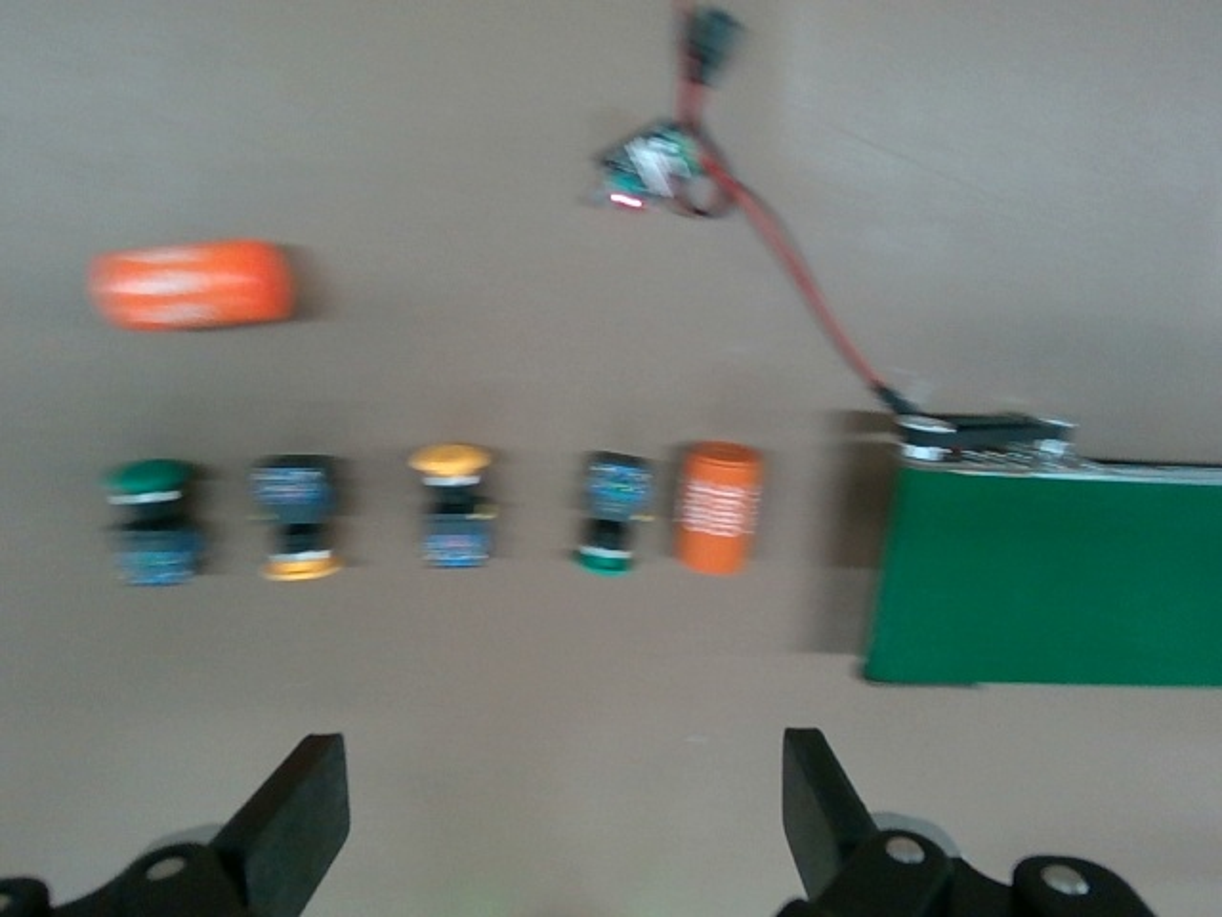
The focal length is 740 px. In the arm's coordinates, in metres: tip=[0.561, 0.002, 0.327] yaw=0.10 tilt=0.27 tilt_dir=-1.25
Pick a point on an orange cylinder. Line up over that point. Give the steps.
Orange cylinder: at (722, 472)
Going straight down, the gripper lands at: (568, 384)
Error right in the picture ≈ 0.095 m
Error up in the picture ≈ -0.050 m
Picture right, in the arm's axes = (cos(yaw), sin(yaw)) = (cos(0.10), sin(0.10)) = (0.995, 0.100)
Picture up, in the arm's axes = (-sin(yaw), cos(yaw)) = (-0.100, 0.995)
Move = error right × picture right + error up × picture up = 0.095 × (0.995, 0.100) + (-0.050) × (-0.100, 0.995) = (0.100, -0.040) m
Goal = tip + move = (0.561, 0.002) + (0.100, -0.040) = (0.661, -0.038) m
Length of the move = √(0.100² + (-0.040)²) = 0.108 m
Lined up before moving (within 0.02 m)? 0.108 ≥ 0.02, so no
